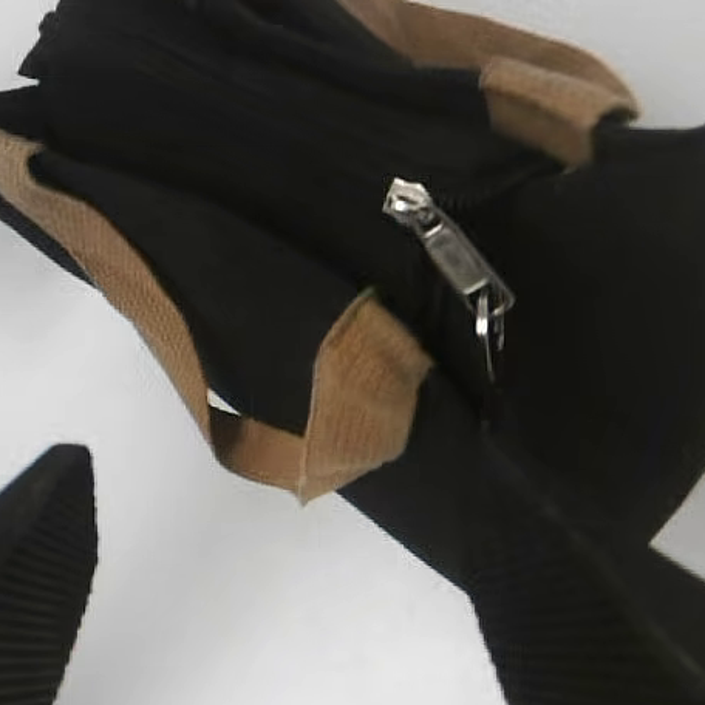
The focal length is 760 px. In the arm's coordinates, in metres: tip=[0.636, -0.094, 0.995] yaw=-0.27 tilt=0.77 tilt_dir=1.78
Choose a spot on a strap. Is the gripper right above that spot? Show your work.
Strap: at (370, 367)
Where the gripper would land: (481, 515)
Offset right in the picture ≈ 0.003 m
Offset up in the picture ≈ 0.031 m
Picture right, in the arm's axes = (cos(yaw), sin(yaw)) = (cos(-0.27), sin(-0.27)) = (0.964, -0.267)
Picture up, in the arm's axes = (-sin(yaw), cos(yaw)) = (0.267, 0.964)
Move = offset right · picture right + offset up · picture up = 0.003 · (0.964, -0.267) + 0.031 · (0.267, 0.964) = (0.011, 0.029) m
Target = tip + move = (0.636, -0.094) + (0.011, 0.029) = (0.647, -0.065) m
Distance to move = √(0.011² + 0.029²) = 0.031 m
Lined up (within 0.02 m)? 0.031 ≥ 0.02, so no
